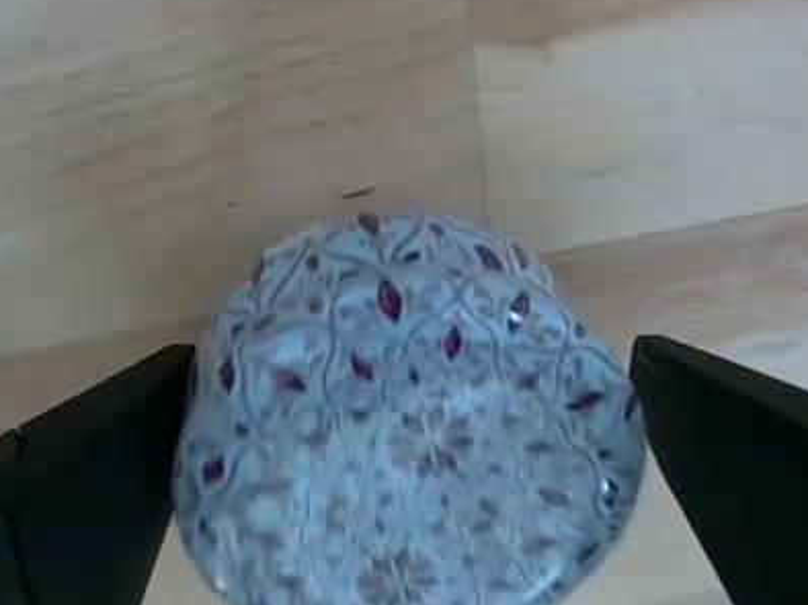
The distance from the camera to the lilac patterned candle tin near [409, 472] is 8 cm.
